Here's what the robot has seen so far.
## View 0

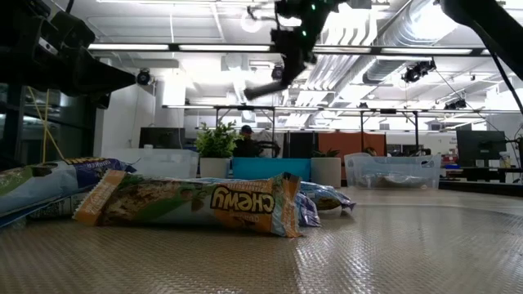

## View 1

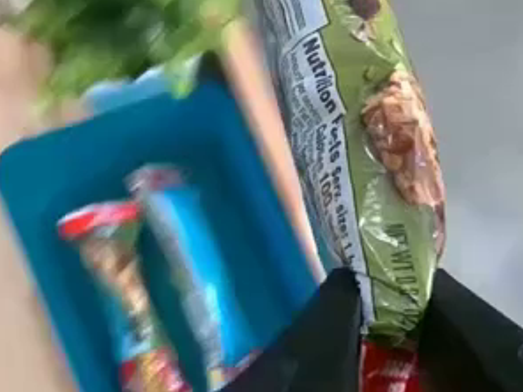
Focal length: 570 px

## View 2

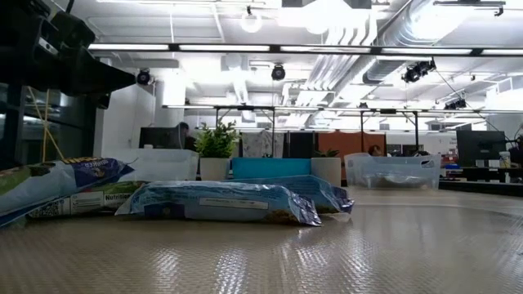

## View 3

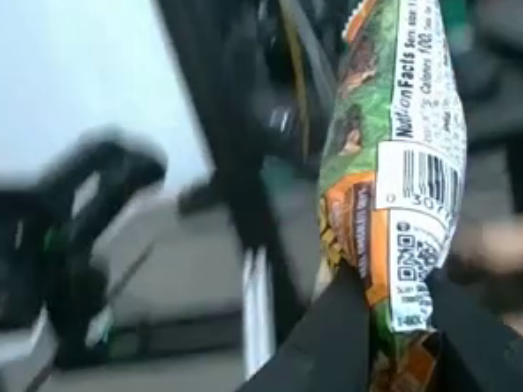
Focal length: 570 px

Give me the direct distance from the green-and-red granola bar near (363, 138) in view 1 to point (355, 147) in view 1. Approximately 2 millimeters.
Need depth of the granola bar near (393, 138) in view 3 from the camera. Approximately 103 millimeters.
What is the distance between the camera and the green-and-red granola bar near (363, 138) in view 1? The camera is 99 millimeters from the green-and-red granola bar near (363, 138) in view 1.
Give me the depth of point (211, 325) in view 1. 332 millimeters from the camera.
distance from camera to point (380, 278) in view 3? Estimated at 92 millimeters.
